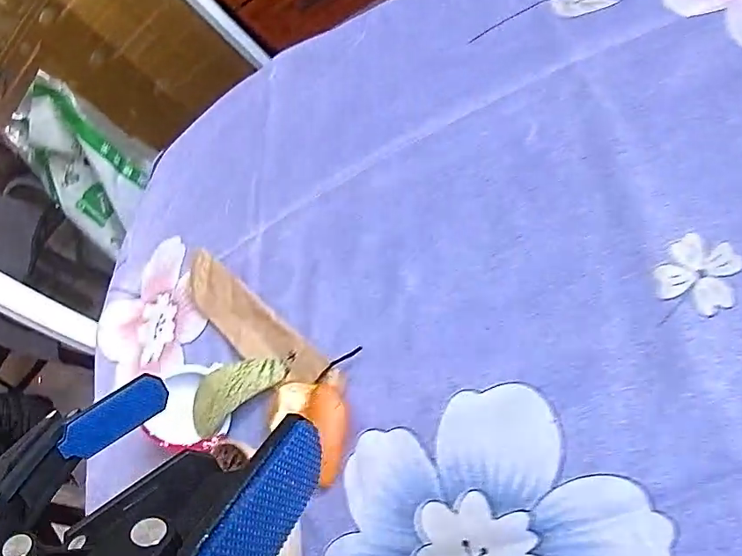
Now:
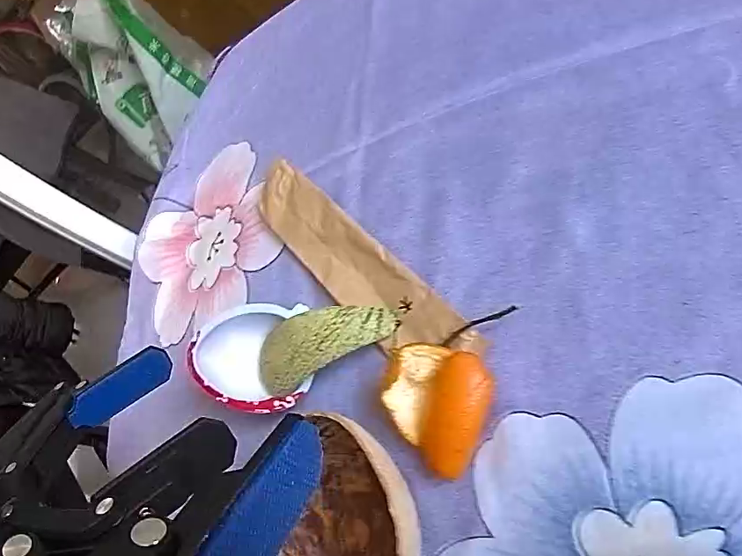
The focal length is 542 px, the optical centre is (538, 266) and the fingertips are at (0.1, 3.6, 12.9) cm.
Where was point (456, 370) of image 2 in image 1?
[321, 400]
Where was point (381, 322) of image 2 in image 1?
[273, 370]
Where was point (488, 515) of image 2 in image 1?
[356, 515]
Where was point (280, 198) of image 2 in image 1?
[202, 281]
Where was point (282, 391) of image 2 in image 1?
[207, 433]
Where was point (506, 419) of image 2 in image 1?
[363, 436]
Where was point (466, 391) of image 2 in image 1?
[330, 416]
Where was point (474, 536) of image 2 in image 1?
[348, 532]
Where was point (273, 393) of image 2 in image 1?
[202, 436]
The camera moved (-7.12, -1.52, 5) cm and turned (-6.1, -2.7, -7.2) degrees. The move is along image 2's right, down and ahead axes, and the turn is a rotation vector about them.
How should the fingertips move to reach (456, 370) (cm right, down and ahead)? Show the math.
In image 1: (321, 400)
Lens distortion: too large to triangulate
Estimated depth ≈ 20.8 cm
Right of the camera = (x - centre x) × depth / focal length = (456 - 538) × 20.8 / 542 = -3.1 cm
Down from the camera = (y - centre y) × depth / focal length = (370 - 266) × 20.8 / 542 = 4.0 cm
From the fingertips = (right, down, depth) - fingertips = (-3.1, 4.0, 20.8) - (0.1, 3.6, 12.9) = (-3.2, 0.4, 7.9) cm
Would closing now pinch that exact spot? no
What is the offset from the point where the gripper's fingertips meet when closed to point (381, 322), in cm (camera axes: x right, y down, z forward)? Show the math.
In image 1: (273, 370)
Lens distortion: too large to triangulate
Estimated depth ≈ 24.3 cm
Right of the camera ≈ -7.3 cm
Down from the camera ≈ 2.6 cm
From the fingertips = (right, down, depth) - fingertips = (-7.3, 2.6, 24.3) - (0.1, 3.6, 12.9) = (-7.4, -1.0, 11.4) cm
Would closing now pinch that exact spot? no
